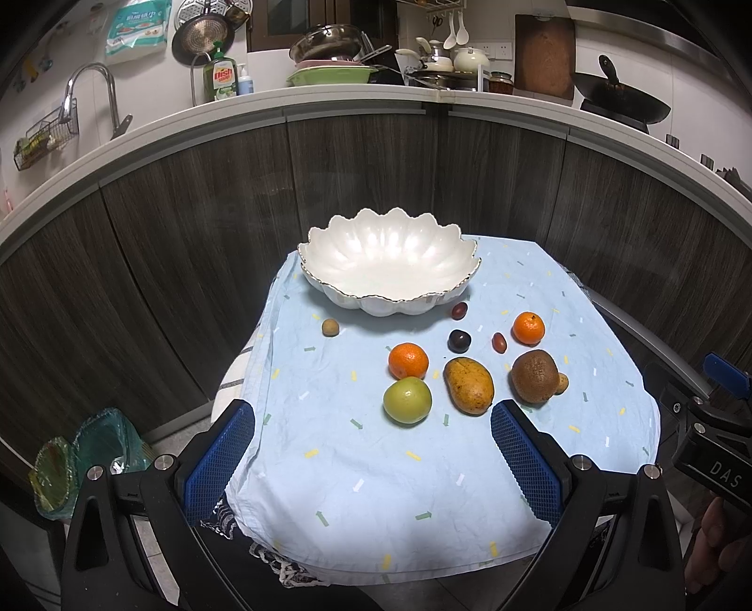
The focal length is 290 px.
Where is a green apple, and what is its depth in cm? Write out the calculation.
Position in the image: (408, 402)
Opposite edges: (386, 412), (429, 390)
Size in the image = √((429 - 386)² + (412 - 390)²) = 48 px
Actual size ≈ 4.7 cm
Depth = focal length × actual size / size in the image = 290 × 4.7 / 48 = 28.4 cm
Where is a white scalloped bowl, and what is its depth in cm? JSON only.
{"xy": [393, 262], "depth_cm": 51.9}
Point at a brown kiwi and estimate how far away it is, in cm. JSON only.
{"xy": [534, 370], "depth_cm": 27.5}
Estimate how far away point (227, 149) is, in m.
0.431
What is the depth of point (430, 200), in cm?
82.9
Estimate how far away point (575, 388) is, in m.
0.294
